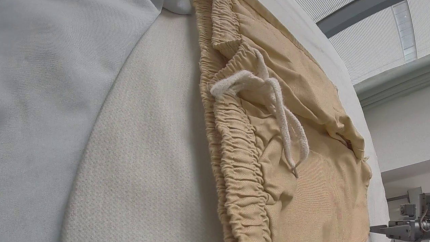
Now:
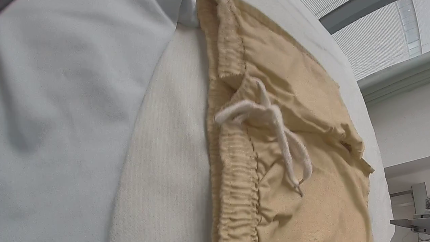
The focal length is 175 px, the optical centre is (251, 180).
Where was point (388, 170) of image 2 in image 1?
[385, 175]
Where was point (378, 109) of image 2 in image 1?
[373, 114]
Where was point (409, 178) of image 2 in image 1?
[405, 182]
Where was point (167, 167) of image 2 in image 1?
[135, 166]
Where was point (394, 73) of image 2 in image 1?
[390, 77]
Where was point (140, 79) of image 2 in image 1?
[110, 63]
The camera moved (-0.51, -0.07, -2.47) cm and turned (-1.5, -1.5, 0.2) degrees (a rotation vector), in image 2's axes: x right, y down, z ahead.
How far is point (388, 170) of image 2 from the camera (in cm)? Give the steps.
Same point in image 1: (385, 175)
Lens distortion: too large to triangulate
Depth by eye ≈ 170.4 cm
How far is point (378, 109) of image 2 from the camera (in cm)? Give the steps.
Same point in image 1: (373, 114)
Lens distortion: too large to triangulate
Depth by eye ≈ 161.6 cm
